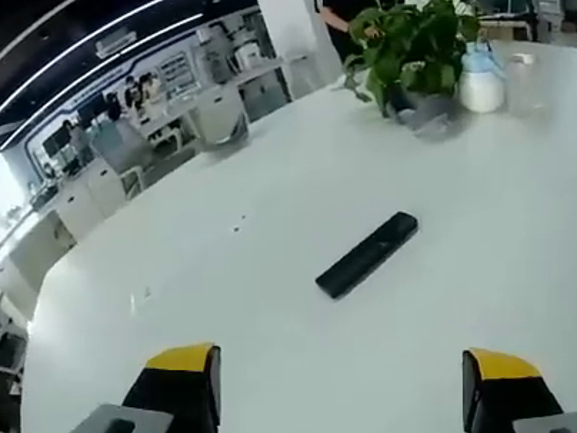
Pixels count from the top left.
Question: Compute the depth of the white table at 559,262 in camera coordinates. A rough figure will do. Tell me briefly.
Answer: Close to 9 inches.

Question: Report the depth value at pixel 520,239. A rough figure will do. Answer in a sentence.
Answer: Its depth is about 11 inches.

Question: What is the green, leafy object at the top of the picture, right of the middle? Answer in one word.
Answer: Plant

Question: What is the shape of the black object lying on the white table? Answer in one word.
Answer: Rectangular

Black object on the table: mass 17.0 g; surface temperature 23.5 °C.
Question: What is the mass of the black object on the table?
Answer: The black object on the table has a mass of 17.0 g.

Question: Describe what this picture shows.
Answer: A slim black device lies on a large white table in front of a gripper with yellow-tipped fingers, with a leafy plant and jars at the far side and an office with desks, chairs and people in the background.

